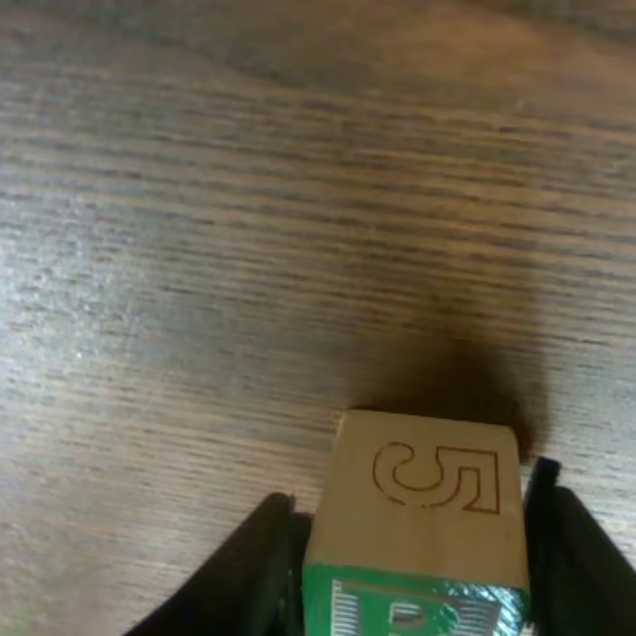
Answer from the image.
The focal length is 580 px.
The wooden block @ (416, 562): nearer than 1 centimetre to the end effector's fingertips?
no

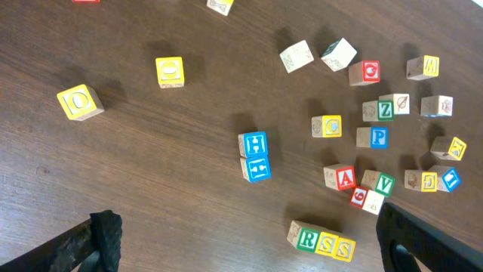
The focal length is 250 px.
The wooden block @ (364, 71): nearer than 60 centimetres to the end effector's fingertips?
yes

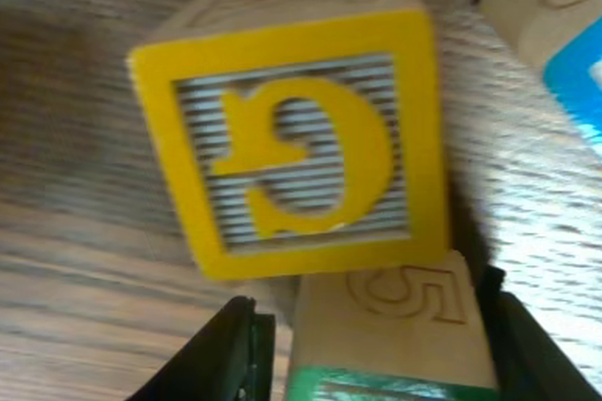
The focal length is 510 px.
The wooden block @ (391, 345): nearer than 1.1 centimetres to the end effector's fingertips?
no

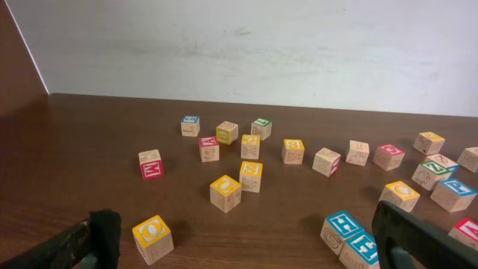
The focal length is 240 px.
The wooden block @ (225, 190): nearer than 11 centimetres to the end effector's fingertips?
no

